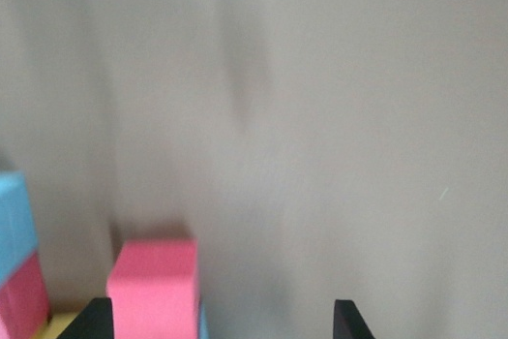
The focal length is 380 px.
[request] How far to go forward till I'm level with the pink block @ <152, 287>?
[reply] 7.6 cm
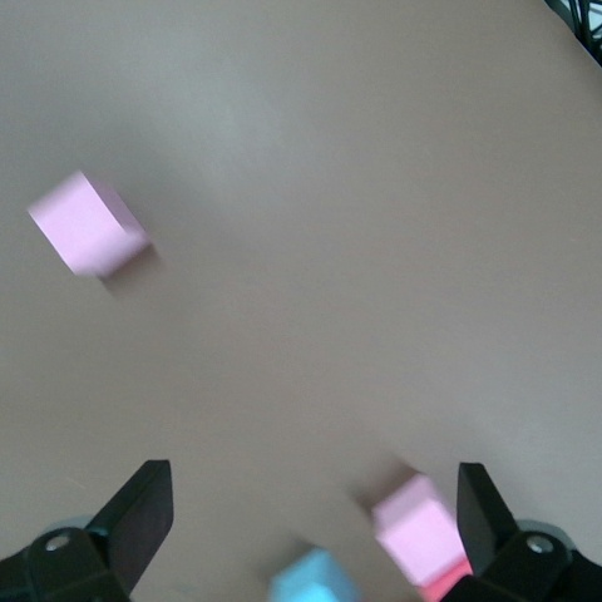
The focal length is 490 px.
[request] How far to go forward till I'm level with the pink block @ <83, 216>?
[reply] 28.6 cm
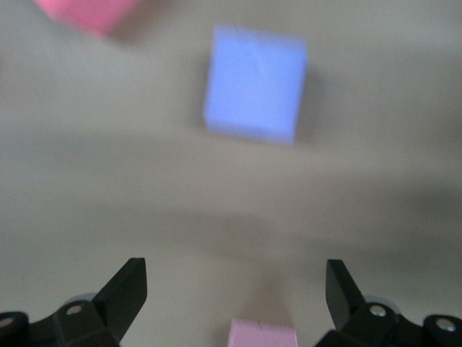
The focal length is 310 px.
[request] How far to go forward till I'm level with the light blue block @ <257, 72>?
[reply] 4.0 cm
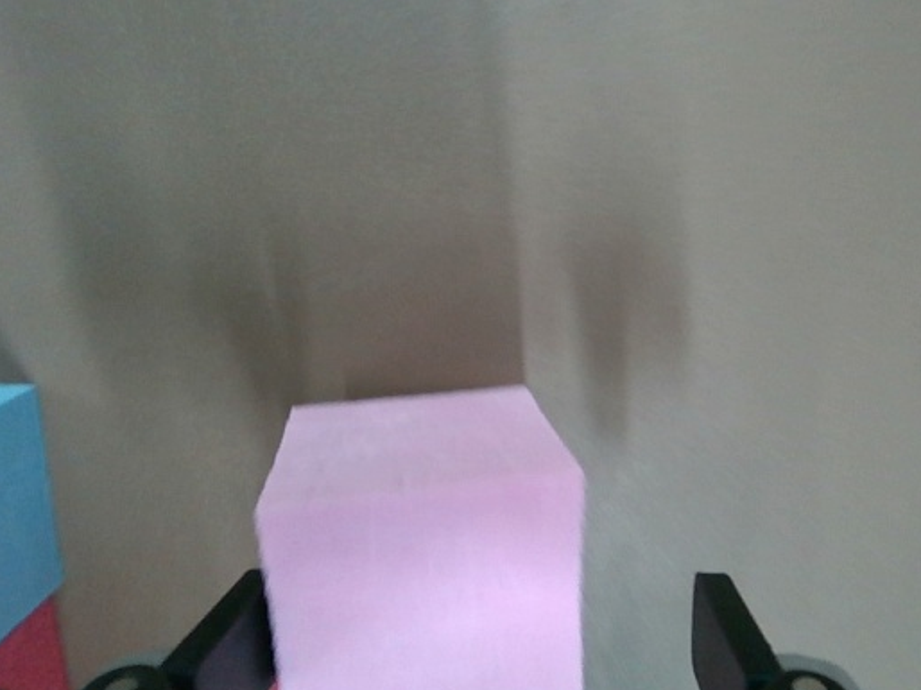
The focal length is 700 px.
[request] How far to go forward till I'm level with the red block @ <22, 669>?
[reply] 2.0 cm
